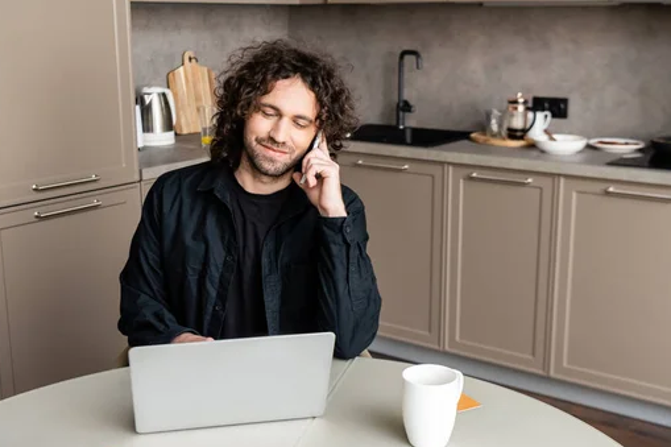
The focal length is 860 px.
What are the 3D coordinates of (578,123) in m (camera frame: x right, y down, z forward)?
(1.00, -0.41, 3.56)

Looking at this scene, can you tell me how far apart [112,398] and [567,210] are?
6.81 feet

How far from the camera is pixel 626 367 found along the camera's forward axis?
309cm

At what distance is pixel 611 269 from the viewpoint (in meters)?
3.05

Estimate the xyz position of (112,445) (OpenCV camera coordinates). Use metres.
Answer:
(-0.33, 0.33, 1.28)

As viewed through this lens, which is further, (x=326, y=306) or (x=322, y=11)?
(x=322, y=11)

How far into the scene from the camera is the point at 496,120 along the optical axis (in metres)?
3.57

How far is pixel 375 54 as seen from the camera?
4.04 metres

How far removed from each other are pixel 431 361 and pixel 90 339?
1.47 metres

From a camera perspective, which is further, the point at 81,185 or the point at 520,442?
the point at 81,185

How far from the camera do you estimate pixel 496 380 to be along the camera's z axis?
3.50 m

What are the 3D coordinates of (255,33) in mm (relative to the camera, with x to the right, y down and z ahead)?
(-382, -902, 4105)

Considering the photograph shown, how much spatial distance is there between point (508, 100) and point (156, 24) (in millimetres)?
1489

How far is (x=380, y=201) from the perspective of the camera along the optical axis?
11.6 feet

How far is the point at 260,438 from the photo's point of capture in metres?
1.30

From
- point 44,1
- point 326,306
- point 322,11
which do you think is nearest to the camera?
point 326,306

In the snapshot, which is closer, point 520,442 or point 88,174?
point 520,442

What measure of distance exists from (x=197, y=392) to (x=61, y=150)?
5.31ft

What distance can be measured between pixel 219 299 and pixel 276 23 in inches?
104

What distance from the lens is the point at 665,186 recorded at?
9.44 feet

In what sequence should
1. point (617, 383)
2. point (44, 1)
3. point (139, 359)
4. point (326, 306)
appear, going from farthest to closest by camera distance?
point (617, 383) → point (44, 1) → point (326, 306) → point (139, 359)

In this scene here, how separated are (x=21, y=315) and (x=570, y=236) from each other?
1.88 m

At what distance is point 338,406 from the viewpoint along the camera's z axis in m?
1.41
